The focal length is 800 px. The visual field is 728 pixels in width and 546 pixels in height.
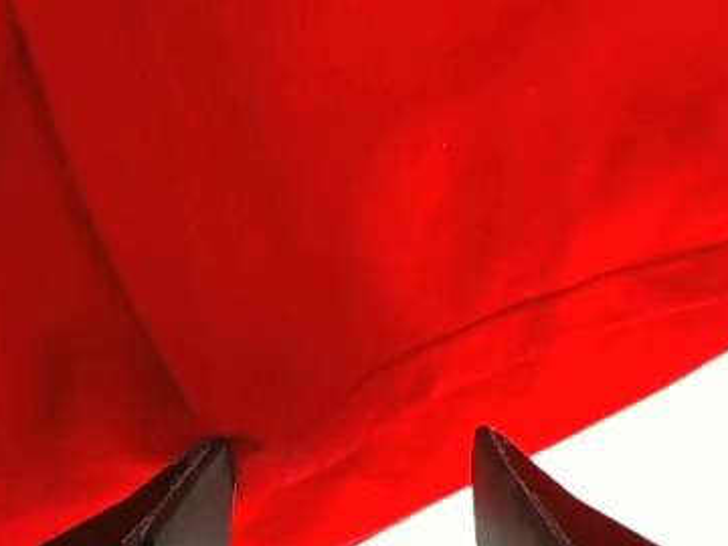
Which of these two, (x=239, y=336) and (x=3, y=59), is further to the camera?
(x=239, y=336)

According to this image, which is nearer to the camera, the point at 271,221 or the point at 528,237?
the point at 271,221

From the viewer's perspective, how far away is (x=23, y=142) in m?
0.132

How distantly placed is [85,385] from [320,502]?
0.202 ft

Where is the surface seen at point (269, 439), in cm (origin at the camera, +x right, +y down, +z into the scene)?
(-2.0, 3.5, 16.5)

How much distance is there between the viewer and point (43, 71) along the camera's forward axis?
0.127m

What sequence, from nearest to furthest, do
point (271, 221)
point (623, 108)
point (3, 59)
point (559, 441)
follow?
point (3, 59) < point (271, 221) < point (623, 108) < point (559, 441)

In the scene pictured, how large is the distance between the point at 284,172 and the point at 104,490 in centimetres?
7.3

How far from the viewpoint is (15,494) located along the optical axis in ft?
0.493

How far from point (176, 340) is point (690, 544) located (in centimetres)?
19.8

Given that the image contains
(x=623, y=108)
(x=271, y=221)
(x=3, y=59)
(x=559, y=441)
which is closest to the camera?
(x=3, y=59)

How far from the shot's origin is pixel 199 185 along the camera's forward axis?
0.463 ft

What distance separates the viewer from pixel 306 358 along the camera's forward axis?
0.535ft

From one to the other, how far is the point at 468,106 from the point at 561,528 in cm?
8.7

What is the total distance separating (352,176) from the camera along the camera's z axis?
150mm

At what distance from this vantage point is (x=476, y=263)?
0.552 ft

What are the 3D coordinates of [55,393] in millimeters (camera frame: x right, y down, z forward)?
(-59, 23, 148)

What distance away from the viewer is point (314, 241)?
15.3cm

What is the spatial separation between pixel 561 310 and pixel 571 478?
2.66 inches

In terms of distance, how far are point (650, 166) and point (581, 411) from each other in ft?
0.204

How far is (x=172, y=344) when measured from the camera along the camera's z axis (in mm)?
152

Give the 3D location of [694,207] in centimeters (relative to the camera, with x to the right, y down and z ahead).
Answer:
(7.6, -1.5, 18.4)

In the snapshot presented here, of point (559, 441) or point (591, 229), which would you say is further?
point (559, 441)
